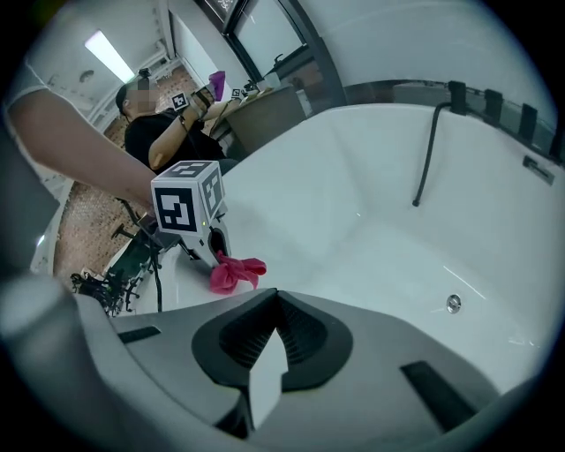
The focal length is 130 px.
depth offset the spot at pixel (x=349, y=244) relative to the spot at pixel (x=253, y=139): -11.6 cm
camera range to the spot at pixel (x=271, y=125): 63.8 cm
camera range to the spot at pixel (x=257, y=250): 43.5 cm
